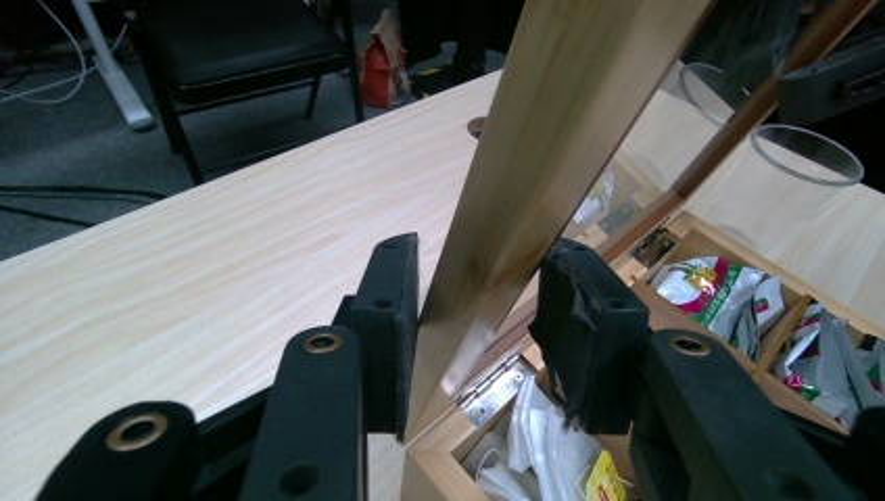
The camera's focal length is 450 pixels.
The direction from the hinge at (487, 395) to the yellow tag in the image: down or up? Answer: down
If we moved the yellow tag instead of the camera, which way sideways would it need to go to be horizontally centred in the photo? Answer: left
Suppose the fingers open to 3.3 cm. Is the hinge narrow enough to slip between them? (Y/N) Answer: Y
